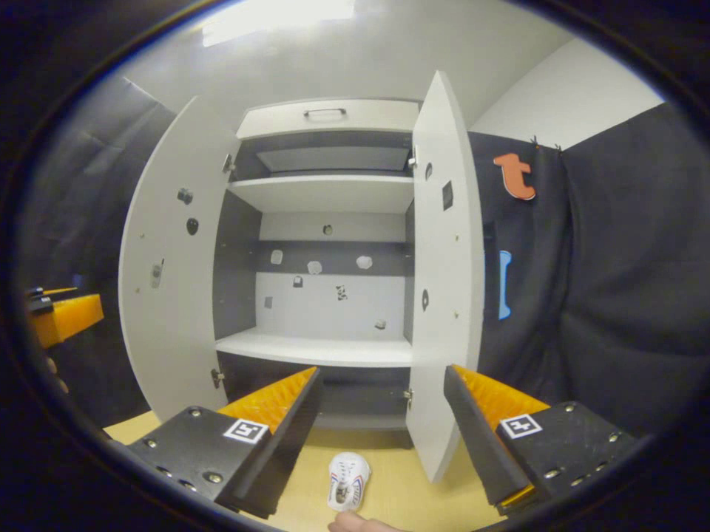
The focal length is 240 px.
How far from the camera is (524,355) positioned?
76.5cm

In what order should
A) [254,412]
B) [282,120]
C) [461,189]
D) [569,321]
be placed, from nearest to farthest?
[254,412], [461,189], [282,120], [569,321]

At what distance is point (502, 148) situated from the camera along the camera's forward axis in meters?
0.846

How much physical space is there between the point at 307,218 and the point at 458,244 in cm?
63.0

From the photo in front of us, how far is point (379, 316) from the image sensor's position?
750mm

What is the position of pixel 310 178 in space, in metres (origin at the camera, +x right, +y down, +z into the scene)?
(-0.110, -0.239, 0.532)

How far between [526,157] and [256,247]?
1283mm

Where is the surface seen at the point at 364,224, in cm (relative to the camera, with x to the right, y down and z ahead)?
(3.2, -15.6, 78.0)

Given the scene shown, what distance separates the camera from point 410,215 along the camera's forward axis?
0.635 m

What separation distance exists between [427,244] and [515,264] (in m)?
0.658

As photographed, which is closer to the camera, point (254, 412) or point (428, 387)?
point (254, 412)

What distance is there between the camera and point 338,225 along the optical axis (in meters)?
0.785

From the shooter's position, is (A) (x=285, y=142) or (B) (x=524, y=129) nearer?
(A) (x=285, y=142)

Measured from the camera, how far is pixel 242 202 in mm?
640

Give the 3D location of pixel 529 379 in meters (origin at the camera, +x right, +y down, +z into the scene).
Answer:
(0.793, 0.604, 0.759)

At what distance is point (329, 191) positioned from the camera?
0.603m

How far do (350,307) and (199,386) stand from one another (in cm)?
53.0

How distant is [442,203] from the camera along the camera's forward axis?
31.1cm

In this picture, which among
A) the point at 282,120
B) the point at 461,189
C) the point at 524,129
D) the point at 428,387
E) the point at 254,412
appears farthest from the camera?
the point at 524,129

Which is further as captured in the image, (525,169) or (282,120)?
(525,169)

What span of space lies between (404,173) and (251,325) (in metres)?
0.781

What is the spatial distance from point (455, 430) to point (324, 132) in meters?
0.738

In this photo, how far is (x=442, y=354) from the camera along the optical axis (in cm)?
27.8
